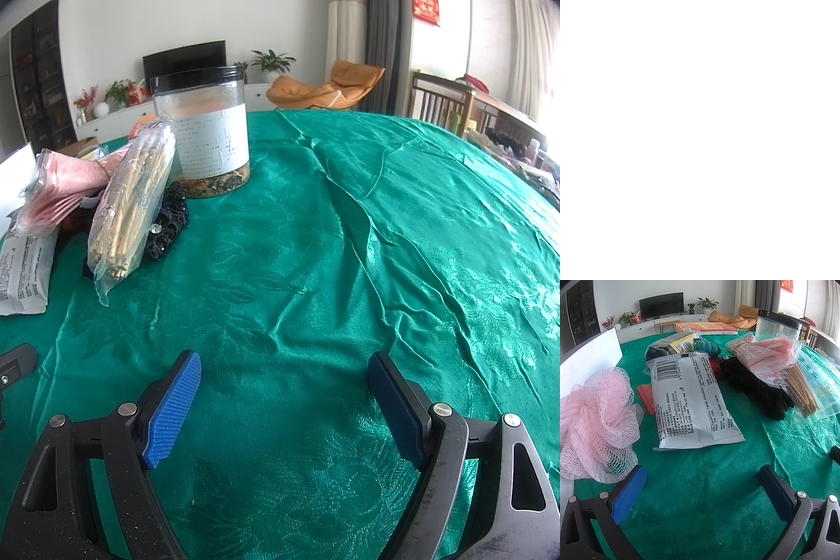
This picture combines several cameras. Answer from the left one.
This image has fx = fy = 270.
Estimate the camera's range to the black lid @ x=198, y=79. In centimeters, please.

15.6 centimeters or so.

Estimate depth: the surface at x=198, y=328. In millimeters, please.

Maybe 134 millimeters.

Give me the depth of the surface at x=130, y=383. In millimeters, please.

Roughly 110 millimeters from the viewpoint.

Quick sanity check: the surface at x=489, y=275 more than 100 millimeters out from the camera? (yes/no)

Yes

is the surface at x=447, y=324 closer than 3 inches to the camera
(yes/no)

No

